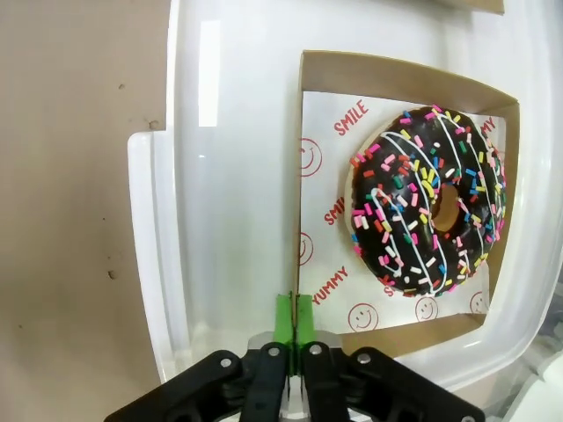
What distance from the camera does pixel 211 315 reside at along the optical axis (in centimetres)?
15.4

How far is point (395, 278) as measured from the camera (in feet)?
0.437

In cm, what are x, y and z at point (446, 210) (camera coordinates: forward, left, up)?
(14.4, -8.2, 0.4)

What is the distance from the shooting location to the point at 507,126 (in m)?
0.143

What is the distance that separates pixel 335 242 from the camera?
6.25 inches

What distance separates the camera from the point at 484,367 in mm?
197

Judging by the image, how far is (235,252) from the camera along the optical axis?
0.151 meters

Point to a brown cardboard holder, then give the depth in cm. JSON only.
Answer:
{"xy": [396, 74], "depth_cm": 12.4}

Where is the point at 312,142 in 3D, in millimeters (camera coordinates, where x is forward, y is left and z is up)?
(144, -14, 35)

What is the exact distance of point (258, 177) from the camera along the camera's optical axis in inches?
5.73

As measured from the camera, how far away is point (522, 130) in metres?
0.172

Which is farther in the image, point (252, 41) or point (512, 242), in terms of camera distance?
point (512, 242)

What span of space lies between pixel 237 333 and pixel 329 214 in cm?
8.0

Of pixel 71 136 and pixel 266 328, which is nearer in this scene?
pixel 71 136

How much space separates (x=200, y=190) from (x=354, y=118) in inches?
3.13

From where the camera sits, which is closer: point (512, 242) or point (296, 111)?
point (296, 111)

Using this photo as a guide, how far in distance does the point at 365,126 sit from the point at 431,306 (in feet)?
0.380

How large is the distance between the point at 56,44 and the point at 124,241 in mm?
111
